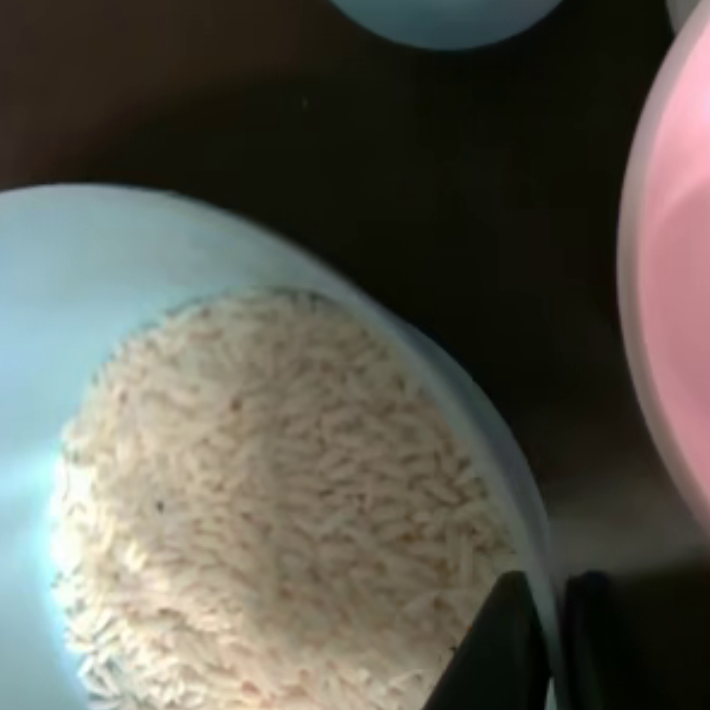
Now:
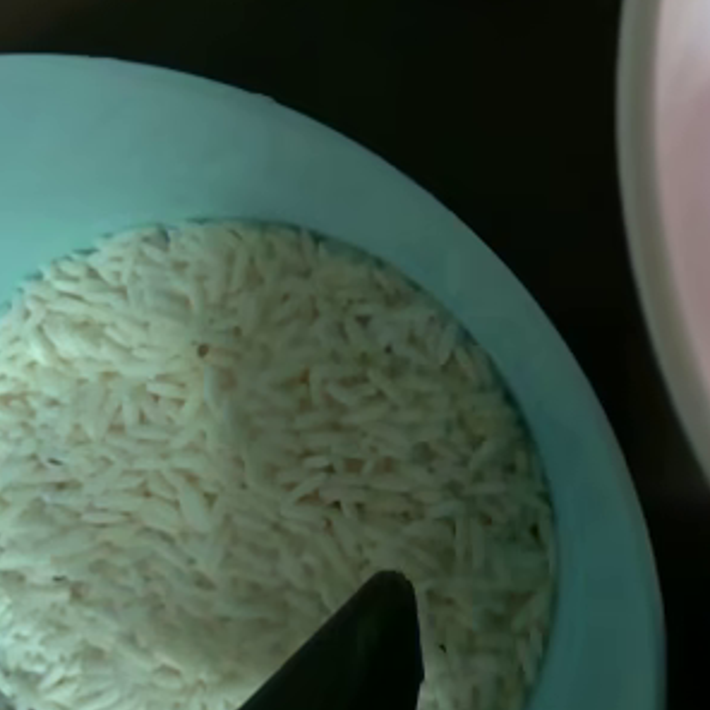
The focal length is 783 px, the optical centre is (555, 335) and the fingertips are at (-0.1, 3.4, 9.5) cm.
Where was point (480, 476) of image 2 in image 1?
[465, 495]
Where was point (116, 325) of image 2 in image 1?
[174, 391]
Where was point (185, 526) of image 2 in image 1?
[248, 560]
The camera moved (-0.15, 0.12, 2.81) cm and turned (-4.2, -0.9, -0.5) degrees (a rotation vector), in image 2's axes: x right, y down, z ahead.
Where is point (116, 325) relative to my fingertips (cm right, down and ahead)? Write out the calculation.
In image 1: (174, 391)
Lens distortion: small
Corrected for the turn = (174, 391) rotated by (4.2, 0.9, 0.5) degrees = (190, 330)
Parallax in x = 190 - 116 = 74 px
Pixels from centre = 190 - 555 = -365 px
Depth = (focal length * move right - pixels from centre * move ahead) / parallax = (783 * (-0.15) - (-365) * 2.81) / 74 = (-117.45 - (-1025.65)) / 74 = 908.2 / 74 = 12.3 cm
Right of the camera = (x - centre x) * depth / focal length = (116 - 555) * 12.3 / 783 = -6.9 cm
Down from the camera = (y - centre y) * depth / focal length = (325 - 335) * 12.3 / 783 = -0.2 cm
From the fingertips = (right, down, depth) - fingertips = (-6.9, -0.2, 12.3) - (-0.1, 3.4, 9.5) = (-6.8, -3.6, 2.8) cm
Between the fingers? no
